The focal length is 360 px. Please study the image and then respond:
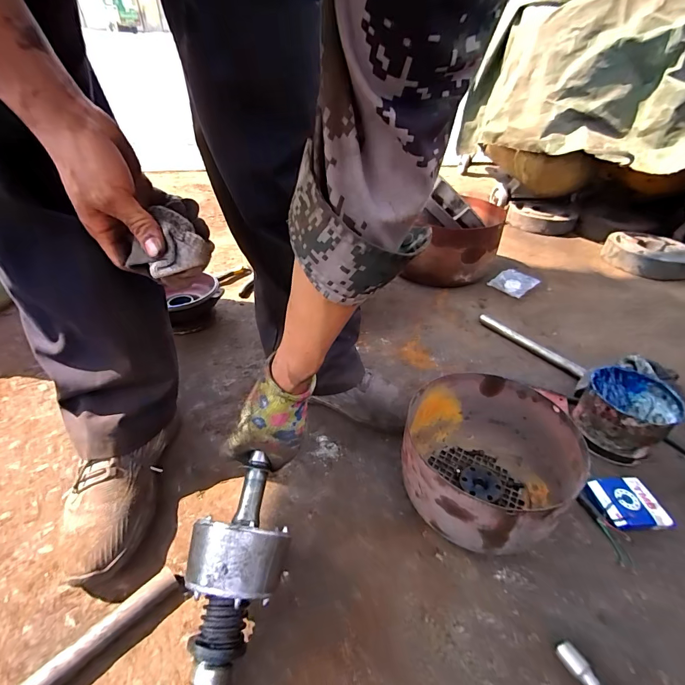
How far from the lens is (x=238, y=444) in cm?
40.2

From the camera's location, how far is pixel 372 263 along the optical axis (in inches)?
10.97

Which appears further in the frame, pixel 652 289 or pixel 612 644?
pixel 652 289

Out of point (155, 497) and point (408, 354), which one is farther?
point (408, 354)

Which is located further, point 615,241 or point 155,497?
point 615,241

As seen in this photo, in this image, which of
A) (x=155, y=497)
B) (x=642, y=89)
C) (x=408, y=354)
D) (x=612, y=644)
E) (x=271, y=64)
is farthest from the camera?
(x=642, y=89)

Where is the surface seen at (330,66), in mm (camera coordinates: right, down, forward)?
(-7, -167, 219)

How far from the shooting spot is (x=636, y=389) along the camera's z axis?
594mm

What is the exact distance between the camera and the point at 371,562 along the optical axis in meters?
0.436

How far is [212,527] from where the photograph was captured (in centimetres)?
35.3

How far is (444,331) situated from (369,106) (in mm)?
662

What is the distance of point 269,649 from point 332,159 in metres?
0.459

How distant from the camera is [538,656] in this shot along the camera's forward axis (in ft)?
1.225

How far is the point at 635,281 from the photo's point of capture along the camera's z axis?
1.076 m

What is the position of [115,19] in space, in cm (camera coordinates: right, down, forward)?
(-35.2, -50.1, 56.4)

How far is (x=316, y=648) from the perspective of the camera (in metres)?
0.373

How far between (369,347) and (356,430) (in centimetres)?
22.4

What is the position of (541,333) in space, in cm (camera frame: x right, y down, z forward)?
(46.9, -2.1, 85.5)

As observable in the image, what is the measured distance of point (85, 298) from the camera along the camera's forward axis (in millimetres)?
407

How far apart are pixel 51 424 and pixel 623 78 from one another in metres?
1.768

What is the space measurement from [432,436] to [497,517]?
20.7 cm

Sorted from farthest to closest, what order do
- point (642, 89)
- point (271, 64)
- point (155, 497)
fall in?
point (642, 89) > point (155, 497) > point (271, 64)

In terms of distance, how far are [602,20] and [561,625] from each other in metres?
1.547
